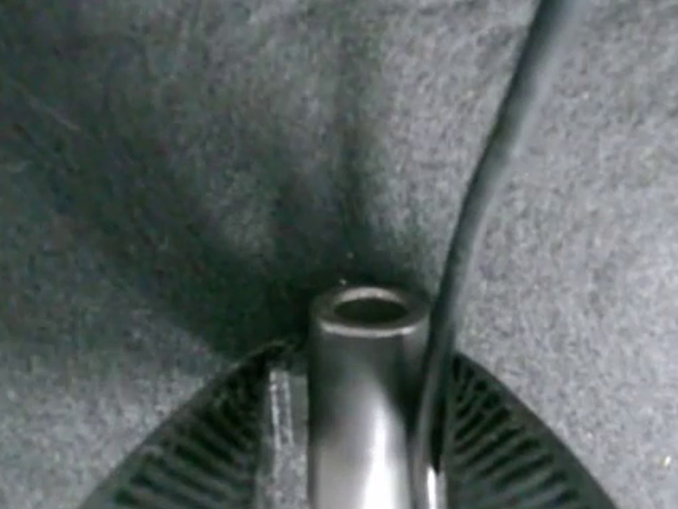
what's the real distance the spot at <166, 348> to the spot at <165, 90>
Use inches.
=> 2.4
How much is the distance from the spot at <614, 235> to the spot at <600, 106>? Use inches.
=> 1.2
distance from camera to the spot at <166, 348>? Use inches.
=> 6.8
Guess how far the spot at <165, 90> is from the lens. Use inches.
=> 6.1
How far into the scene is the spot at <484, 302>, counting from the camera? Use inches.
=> 6.7
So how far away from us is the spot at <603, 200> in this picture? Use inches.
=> 6.3
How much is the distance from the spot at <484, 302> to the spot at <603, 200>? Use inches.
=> 1.4
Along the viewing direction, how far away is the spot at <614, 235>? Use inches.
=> 6.4
